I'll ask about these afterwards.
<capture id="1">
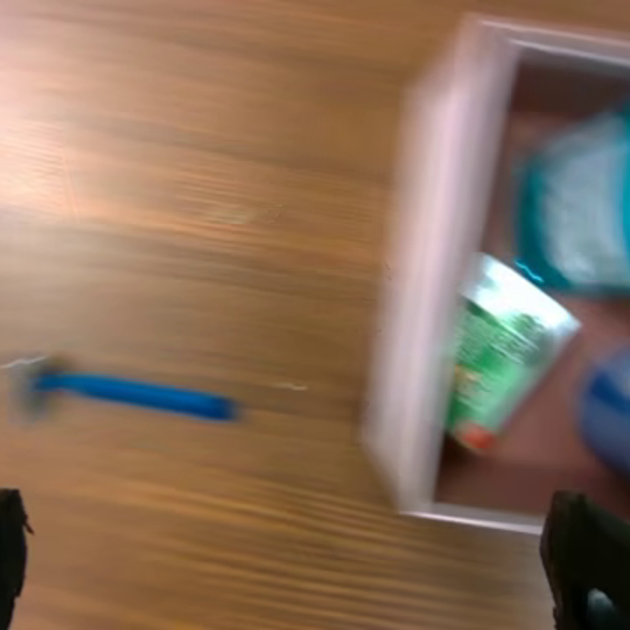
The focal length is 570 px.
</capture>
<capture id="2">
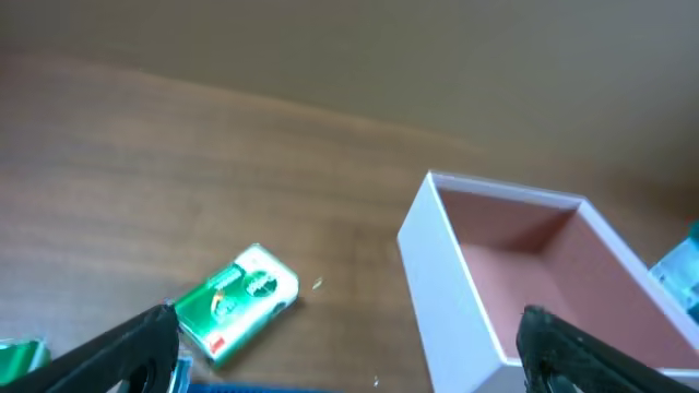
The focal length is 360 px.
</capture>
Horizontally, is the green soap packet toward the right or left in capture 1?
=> right
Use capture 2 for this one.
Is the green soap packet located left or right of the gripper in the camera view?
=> left
